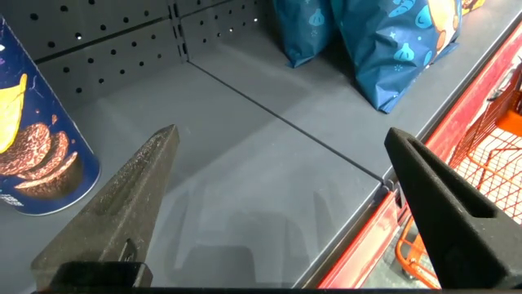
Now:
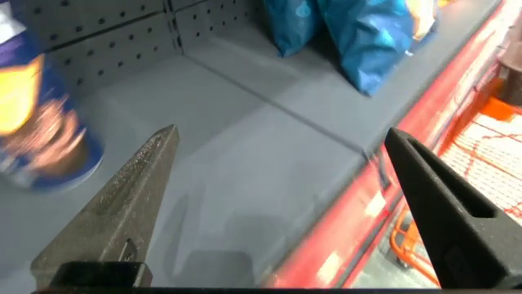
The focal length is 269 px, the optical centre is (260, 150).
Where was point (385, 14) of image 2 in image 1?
[406, 26]
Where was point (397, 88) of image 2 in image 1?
[416, 106]
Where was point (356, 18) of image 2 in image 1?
[375, 30]
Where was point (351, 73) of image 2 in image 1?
[366, 89]
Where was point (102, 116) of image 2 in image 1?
[101, 128]
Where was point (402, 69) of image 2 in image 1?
[420, 83]
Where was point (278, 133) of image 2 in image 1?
[288, 154]
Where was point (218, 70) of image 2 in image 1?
[224, 81]
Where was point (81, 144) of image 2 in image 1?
[75, 163]
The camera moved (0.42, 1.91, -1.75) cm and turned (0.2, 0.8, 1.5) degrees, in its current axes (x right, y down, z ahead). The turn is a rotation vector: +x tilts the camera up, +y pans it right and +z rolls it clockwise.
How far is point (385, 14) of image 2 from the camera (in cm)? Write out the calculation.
Same point in image 1: (406, 26)
Lens distortion: small
Without the rotation = (406, 26) rotated by (-0.2, -0.8, -1.5) degrees = (398, 24)
Parallax in x = 398 - 385 = 13 px
Pixels from centre = 398 - 260 = 138 px
Depth = (focal length * move right - pixels from centre * move ahead) / parallax = (269 * 0.42 - 138 * (-1.75)) / 13 = (112.98 - (-241.5)) / 13 = 354.48 / 13 = 27.3 cm
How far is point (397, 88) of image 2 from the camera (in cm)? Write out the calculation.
Same point in image 1: (416, 106)
Lens distortion: small
Without the rotation = (416, 106) rotated by (-0.2, -0.8, -1.5) degrees = (410, 103)
Parallax in y = 103 - 88 = 15 px
Pixels from centre = 103 - 150 = -47 px
Depth = (focal length * move down - pixels from centre * move ahead) / parallax = (269 * 1.91 - (-47) * (-1.75)) / 15 = (513.79 - 82.25) / 15 = 431.54 / 15 = 28.8 cm
